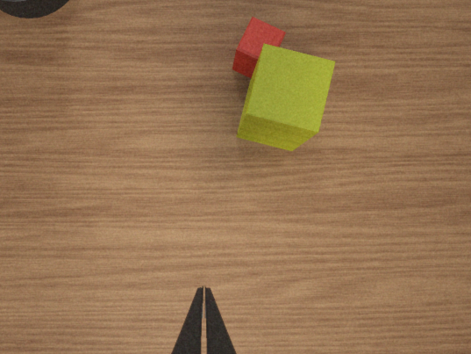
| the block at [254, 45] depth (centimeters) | 18.6 |
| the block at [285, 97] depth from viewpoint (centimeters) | 16.3 |
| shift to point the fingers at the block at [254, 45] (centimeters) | 3.8 right and 15.2 up |
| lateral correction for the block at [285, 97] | right |
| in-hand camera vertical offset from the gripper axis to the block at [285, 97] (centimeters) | 10.8 up |
